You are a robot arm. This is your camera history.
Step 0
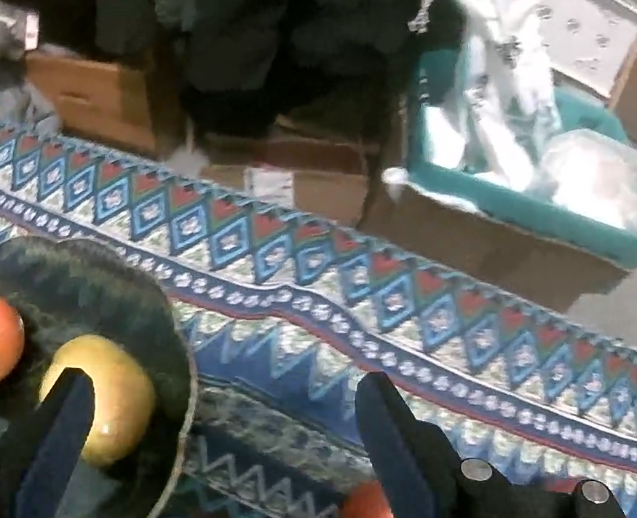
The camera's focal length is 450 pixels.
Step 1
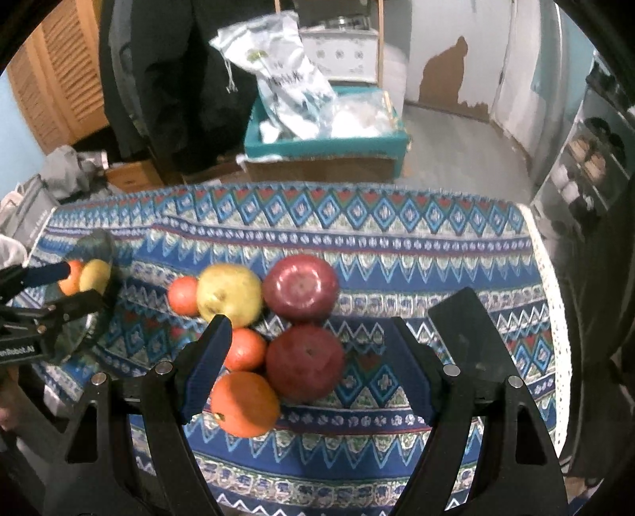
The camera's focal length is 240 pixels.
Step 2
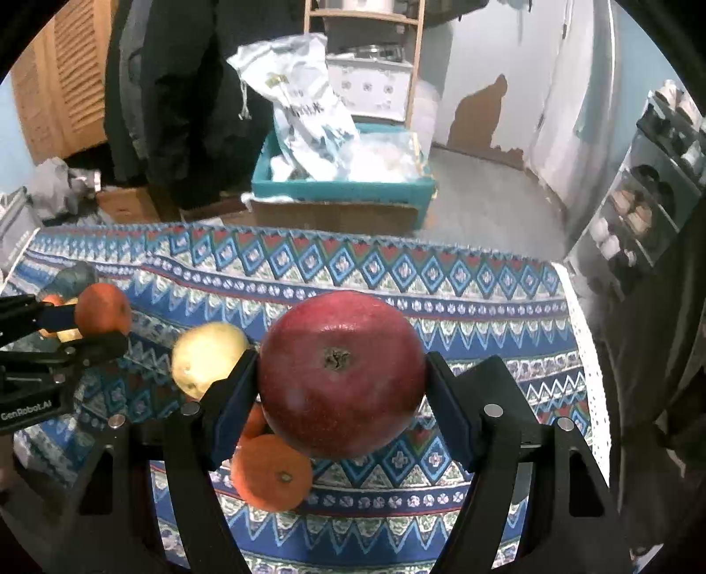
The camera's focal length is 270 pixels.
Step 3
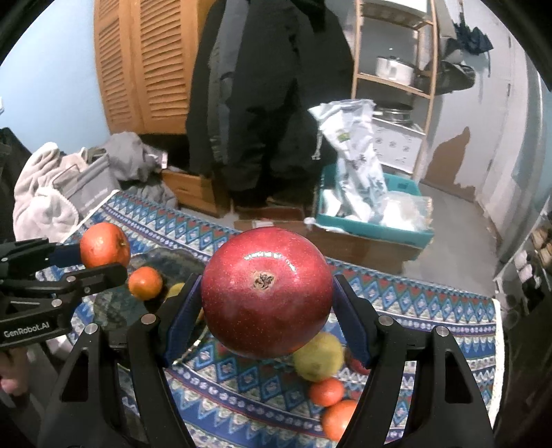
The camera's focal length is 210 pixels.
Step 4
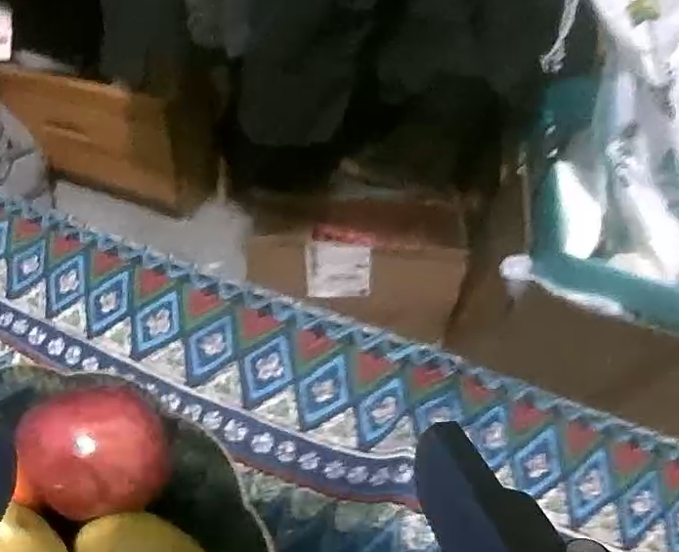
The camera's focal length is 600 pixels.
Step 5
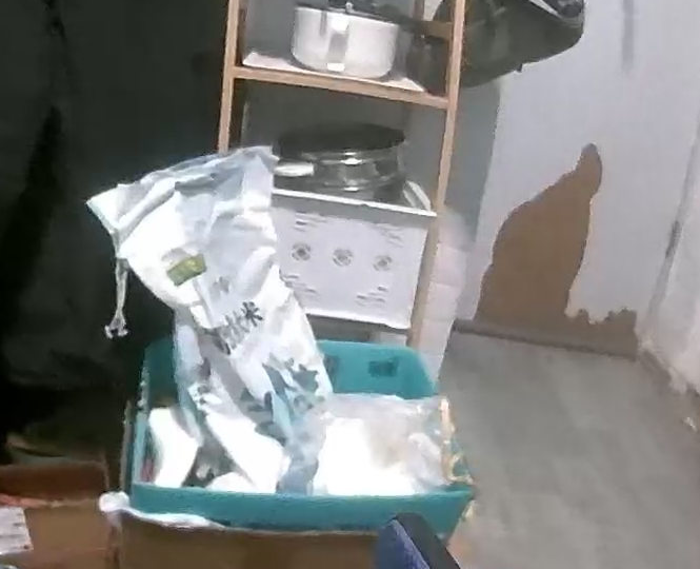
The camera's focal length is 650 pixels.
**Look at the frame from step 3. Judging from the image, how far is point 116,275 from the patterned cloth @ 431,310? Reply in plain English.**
Around 0.473 m, point to point.

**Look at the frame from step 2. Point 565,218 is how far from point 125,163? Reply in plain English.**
1.931 m or so.

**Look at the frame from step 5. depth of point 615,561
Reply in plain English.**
It's roughly 1.117 m from the lens.

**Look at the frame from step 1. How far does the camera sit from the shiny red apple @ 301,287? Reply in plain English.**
Looks like 0.218 m.

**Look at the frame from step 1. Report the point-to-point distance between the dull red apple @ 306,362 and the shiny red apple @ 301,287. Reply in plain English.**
Around 0.067 m, point to point.

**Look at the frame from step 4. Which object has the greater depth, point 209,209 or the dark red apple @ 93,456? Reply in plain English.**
Point 209,209 is the farther one.

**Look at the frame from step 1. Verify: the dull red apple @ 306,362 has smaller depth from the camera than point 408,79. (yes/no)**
Yes

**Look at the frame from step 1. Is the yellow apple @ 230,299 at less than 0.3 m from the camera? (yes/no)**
Yes

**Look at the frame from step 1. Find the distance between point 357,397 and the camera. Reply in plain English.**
It's roughly 0.211 m from the lens.

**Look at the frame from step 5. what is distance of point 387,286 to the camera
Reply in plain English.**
It's roughly 0.870 m from the lens.

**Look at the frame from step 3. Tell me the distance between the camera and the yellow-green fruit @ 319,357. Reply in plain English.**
0.218 m or so.

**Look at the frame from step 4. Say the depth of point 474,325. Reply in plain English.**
0.653 m.

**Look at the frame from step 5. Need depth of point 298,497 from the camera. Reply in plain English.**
Estimated at 0.594 m.

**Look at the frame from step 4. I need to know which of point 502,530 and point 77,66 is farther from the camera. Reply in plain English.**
Point 77,66 is deeper.

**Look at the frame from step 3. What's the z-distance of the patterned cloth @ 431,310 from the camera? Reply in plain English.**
Estimated at 0.289 m.

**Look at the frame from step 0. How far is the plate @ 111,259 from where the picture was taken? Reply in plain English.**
Its depth is about 0.268 m.

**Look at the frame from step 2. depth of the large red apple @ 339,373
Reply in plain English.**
It's 0.087 m away.

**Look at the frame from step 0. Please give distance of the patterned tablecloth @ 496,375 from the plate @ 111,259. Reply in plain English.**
Roughly 0.280 m.

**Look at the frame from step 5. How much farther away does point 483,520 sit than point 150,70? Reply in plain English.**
Depth difference is 0.467 m.

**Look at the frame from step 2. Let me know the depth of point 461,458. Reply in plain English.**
Close to 0.065 m.

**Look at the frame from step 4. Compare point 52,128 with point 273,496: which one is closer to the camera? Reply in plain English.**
That's point 273,496.

